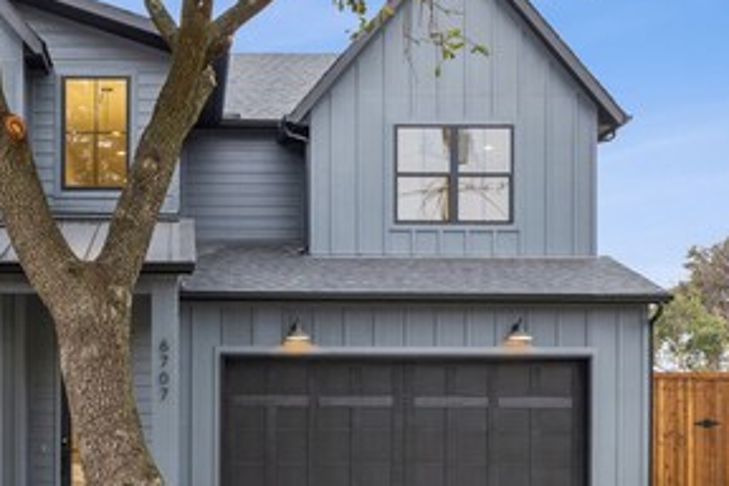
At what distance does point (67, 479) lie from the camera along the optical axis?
35.8 feet

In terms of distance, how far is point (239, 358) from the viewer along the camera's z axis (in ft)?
38.3

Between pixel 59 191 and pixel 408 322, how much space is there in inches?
175

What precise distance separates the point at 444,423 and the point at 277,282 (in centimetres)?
266

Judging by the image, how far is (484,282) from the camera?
12.1 metres

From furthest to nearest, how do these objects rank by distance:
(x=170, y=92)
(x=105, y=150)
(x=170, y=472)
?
(x=105, y=150) > (x=170, y=472) > (x=170, y=92)

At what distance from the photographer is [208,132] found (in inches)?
523

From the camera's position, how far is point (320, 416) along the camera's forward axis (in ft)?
38.7

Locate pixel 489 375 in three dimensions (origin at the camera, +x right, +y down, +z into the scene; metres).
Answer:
(1.48, 1.62, 12.24)

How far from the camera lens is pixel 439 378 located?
12.1m

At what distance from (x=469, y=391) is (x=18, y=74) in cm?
647

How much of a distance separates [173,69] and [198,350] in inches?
217

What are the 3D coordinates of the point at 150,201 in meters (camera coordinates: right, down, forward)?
(-1.39, -0.28, 6.36)

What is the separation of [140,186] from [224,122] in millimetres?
6818

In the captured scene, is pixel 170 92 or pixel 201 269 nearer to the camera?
pixel 170 92

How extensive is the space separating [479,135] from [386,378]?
336 centimetres

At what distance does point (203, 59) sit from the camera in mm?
6501

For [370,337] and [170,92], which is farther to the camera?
[370,337]

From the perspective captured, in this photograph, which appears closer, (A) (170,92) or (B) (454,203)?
(A) (170,92)

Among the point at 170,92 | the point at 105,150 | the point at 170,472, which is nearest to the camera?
the point at 170,92

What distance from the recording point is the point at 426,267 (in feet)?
41.1

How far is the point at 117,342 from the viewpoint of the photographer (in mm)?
5988

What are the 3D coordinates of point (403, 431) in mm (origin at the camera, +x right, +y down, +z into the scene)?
(462, 2278, 11968)
